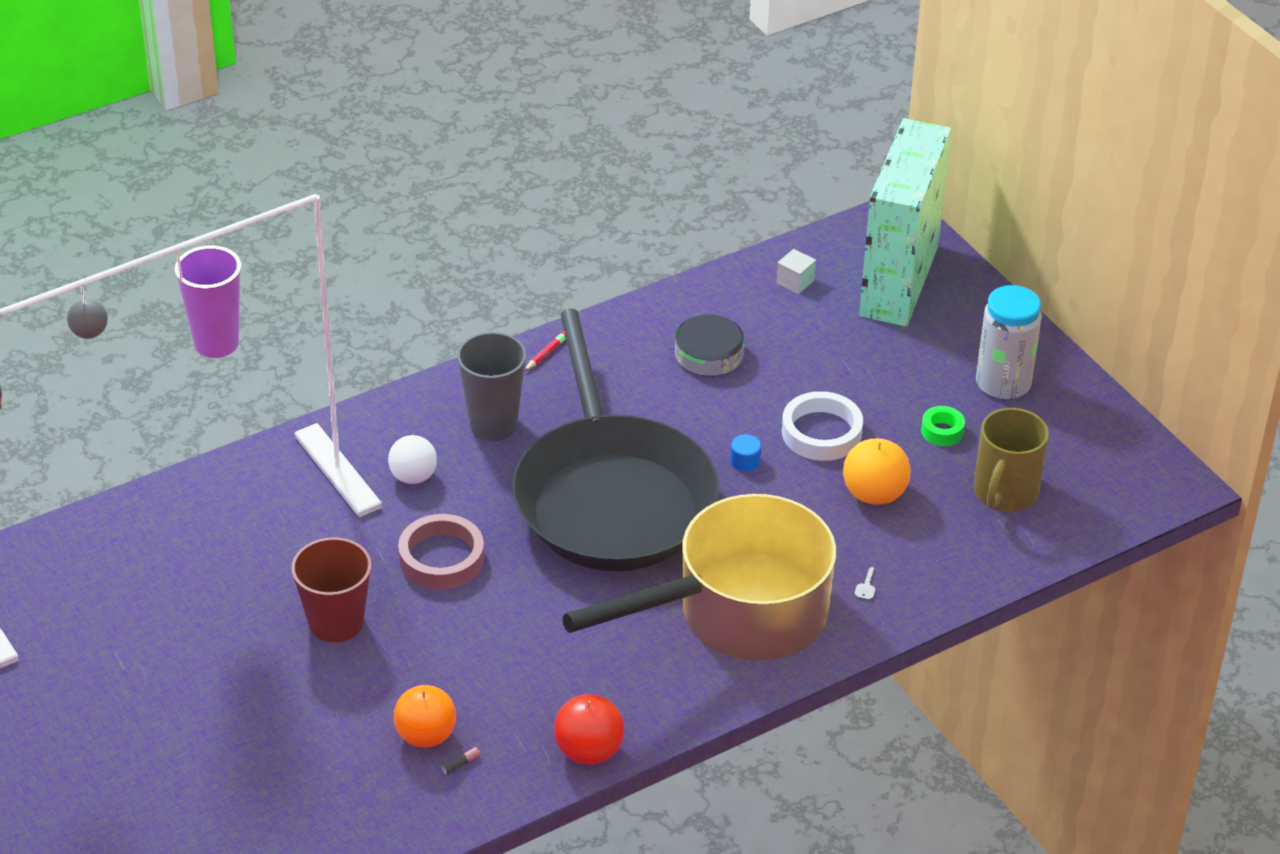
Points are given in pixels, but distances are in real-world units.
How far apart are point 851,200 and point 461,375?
197.2 cm

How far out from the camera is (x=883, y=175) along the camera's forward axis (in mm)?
3457

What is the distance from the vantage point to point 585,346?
11.205ft

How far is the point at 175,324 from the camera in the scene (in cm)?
488.5

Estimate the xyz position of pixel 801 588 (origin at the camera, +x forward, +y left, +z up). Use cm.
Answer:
(320.2, -18.4, -18.4)

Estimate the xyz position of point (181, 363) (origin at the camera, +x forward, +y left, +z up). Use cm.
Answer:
(481.1, 78.5, 10.9)

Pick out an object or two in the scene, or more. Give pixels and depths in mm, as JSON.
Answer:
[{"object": "cup", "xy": [333, 587], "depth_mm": 3162}]

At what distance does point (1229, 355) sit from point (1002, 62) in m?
0.478

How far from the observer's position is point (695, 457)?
10.870 ft

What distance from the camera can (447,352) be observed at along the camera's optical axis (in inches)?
190.68

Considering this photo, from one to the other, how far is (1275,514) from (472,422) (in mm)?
1741

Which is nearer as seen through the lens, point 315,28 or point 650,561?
point 650,561

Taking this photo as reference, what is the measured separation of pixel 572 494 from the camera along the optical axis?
3308 millimetres

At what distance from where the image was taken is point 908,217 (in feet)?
11.245

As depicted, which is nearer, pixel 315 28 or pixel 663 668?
pixel 663 668

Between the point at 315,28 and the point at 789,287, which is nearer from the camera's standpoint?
the point at 789,287

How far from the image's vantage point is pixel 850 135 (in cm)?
531.3

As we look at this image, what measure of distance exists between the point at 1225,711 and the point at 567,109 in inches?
71.63
